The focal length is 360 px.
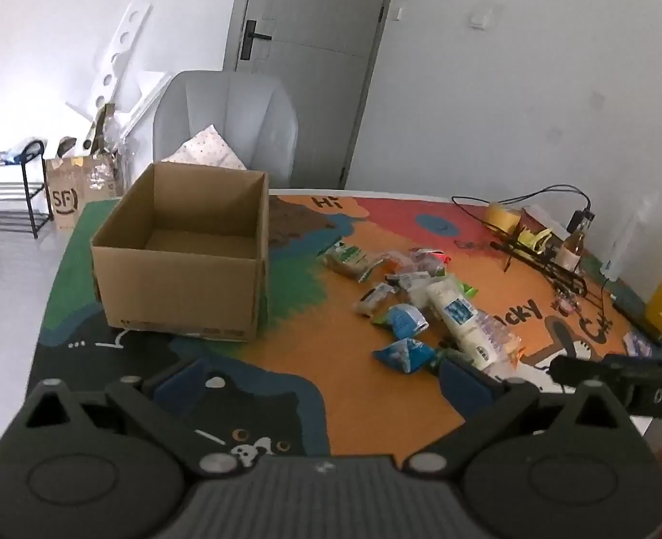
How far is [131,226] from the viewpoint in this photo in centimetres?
35.4

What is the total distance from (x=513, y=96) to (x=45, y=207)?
235.9cm

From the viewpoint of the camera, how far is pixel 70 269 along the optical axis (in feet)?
1.221

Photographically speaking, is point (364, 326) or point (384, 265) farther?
point (384, 265)

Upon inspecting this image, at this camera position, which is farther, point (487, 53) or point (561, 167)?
point (487, 53)

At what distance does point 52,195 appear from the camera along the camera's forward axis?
1.392 meters

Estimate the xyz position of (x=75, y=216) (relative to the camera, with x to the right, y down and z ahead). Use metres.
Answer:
(-1.327, -0.280, 1.505)

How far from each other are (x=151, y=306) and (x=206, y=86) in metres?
0.978

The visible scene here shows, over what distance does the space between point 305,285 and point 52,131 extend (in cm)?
191.1

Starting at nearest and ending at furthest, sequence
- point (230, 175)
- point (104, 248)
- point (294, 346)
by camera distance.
point (104, 248)
point (294, 346)
point (230, 175)

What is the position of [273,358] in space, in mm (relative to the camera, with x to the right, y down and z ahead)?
(-55, 86, 334)

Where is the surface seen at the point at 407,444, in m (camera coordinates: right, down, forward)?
(0.067, 0.151, 0.279)

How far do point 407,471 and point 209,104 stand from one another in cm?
118.9

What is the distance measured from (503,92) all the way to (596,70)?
0.410m

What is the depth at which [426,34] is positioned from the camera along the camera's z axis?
1.416 metres

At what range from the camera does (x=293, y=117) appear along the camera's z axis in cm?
106.6

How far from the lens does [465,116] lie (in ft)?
4.274

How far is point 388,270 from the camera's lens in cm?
46.8

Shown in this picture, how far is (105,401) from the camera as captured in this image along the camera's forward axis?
7.8cm

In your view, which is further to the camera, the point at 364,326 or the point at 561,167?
the point at 561,167

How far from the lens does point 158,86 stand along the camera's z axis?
1463 mm

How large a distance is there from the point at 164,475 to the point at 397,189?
1886mm

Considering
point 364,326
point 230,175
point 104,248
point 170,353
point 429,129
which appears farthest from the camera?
point 429,129
